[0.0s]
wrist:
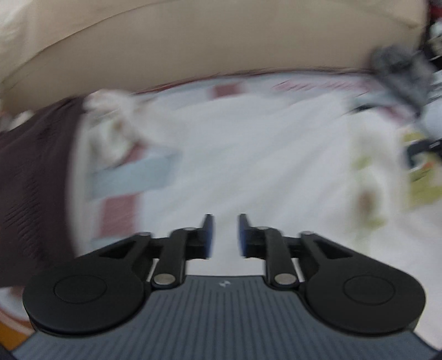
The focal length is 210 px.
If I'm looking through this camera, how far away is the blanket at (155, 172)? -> I'd estimate 0.316 m.
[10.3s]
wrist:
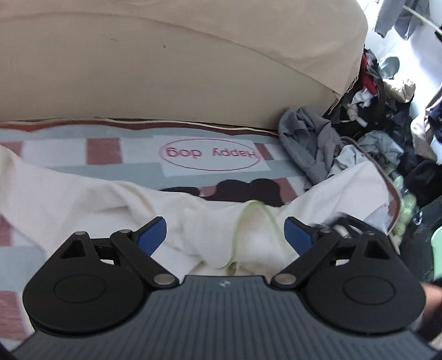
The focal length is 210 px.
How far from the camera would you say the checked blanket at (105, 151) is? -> 0.322 m from the camera.
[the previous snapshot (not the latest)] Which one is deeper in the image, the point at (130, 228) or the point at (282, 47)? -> The more distant is the point at (282, 47).
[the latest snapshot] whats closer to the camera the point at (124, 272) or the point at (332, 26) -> The point at (124, 272) is nearer the lens.
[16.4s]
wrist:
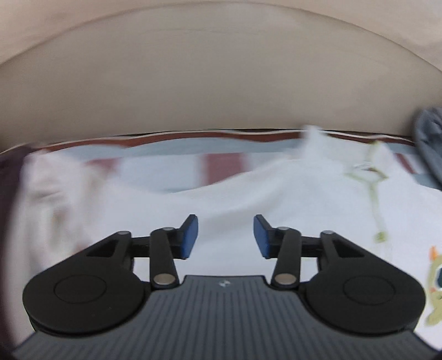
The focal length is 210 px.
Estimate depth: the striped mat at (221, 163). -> 0.348 m.
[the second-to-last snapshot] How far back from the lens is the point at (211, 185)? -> Maybe 0.389 m.
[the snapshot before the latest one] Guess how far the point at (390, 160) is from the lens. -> About 0.717 m from the camera.
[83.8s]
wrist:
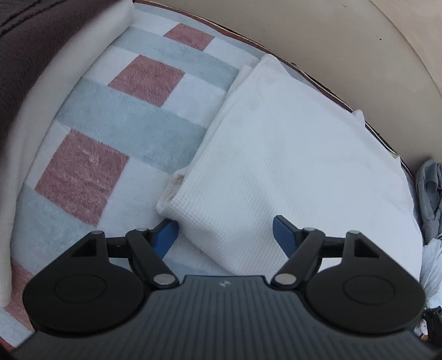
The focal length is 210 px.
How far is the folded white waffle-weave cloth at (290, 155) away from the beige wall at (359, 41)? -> The distance is about 0.321 m.
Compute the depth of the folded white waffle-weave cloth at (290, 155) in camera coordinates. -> Looks like 0.206 m.
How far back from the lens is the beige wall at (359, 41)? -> Estimated at 0.268 m.
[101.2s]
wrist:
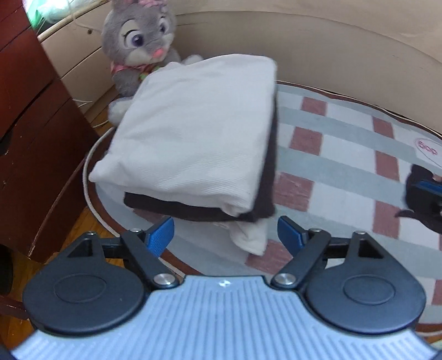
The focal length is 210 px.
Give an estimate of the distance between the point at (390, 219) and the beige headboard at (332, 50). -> ~0.424 m
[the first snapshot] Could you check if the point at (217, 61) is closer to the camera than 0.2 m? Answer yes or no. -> no
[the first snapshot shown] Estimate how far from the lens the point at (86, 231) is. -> The camera is 0.241 m from the point at (86, 231).
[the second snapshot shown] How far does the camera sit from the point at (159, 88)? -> Depth: 0.386 m.
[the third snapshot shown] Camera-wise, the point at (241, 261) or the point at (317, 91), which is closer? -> The point at (241, 261), I think.
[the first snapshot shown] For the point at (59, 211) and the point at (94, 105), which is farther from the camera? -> My answer is the point at (94, 105).
